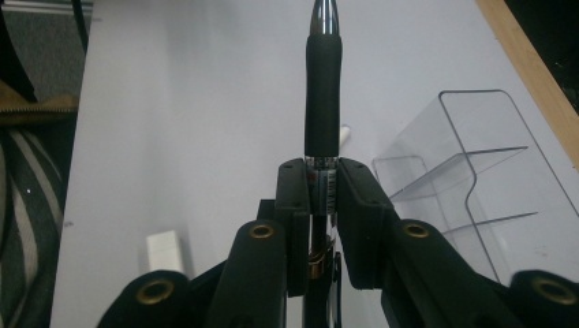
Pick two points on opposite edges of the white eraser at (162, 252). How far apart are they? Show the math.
True size ≈ 2.0 cm
Edges: (148, 254), (180, 251)
Apparent size = √((180 − 148)² + (254 − 251)²) = 32 px
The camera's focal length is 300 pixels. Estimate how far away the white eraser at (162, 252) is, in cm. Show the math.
Depth = focal length × true size / apparent size = 300 × 2.0 / 32 = 18.8 cm
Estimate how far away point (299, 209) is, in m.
0.070
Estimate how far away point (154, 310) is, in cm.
5.1
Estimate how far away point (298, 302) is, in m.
0.216
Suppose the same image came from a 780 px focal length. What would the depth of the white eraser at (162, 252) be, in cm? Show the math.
Depth = focal length × true size / apparent size = 780 × 2.0 / 32 = 48.8 cm
